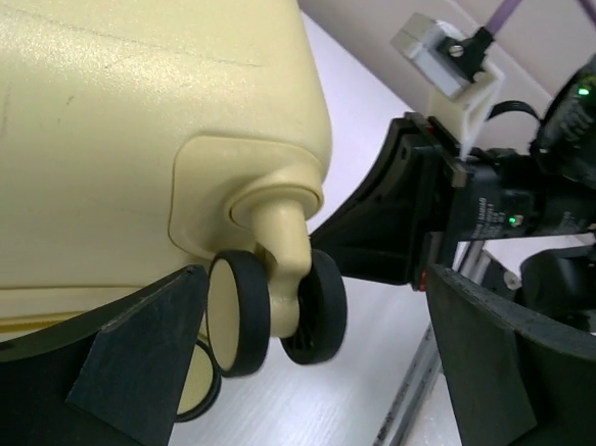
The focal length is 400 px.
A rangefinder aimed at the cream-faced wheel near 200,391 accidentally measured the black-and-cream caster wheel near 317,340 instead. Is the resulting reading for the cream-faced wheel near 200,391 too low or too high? too low
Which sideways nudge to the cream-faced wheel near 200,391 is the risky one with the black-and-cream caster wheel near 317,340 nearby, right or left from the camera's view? right
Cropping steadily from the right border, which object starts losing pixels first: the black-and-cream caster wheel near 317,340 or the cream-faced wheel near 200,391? the black-and-cream caster wheel
